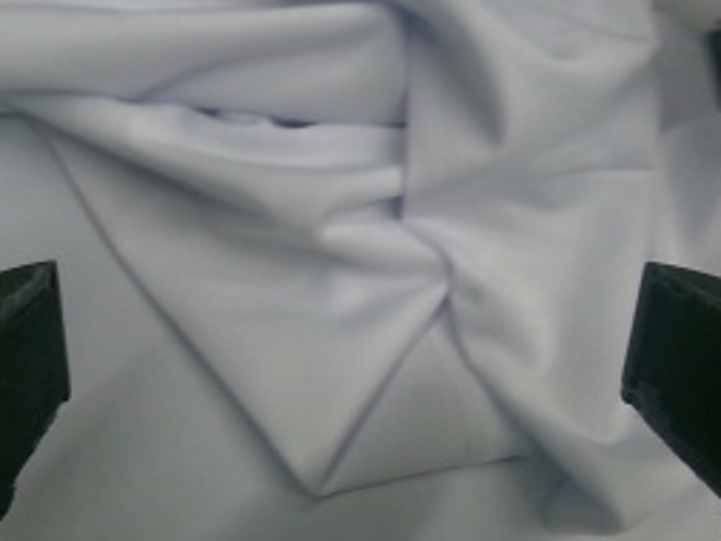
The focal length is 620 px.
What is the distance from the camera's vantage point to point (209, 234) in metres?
0.126

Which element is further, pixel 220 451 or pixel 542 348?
pixel 542 348

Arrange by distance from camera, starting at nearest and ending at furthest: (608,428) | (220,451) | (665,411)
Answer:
1. (665,411)
2. (220,451)
3. (608,428)

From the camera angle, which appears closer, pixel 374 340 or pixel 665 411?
pixel 665 411

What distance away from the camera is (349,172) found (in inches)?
5.38

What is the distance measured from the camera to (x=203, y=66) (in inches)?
5.10

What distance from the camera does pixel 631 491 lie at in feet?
0.418

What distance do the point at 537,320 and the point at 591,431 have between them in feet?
0.078

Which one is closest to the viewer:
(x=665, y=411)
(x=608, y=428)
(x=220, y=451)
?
(x=665, y=411)

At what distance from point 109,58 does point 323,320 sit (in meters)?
0.069

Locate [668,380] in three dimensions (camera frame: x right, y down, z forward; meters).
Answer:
(0.039, 0.014, 0.085)

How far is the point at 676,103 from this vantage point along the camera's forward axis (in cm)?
17.3

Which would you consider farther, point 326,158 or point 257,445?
point 326,158

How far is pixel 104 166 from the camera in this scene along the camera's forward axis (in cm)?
12.5

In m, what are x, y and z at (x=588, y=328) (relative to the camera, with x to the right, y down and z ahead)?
(0.048, 0.012, 0.140)

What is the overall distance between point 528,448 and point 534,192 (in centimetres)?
5.7

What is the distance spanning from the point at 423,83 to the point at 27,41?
85 mm

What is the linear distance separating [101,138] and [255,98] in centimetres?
3.5

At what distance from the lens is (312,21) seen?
132mm

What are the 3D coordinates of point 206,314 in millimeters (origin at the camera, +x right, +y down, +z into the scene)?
(-30, 9, 117)

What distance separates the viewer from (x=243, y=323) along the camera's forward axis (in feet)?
0.389

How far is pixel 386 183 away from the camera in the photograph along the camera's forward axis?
0.139 metres

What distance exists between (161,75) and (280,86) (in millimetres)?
27
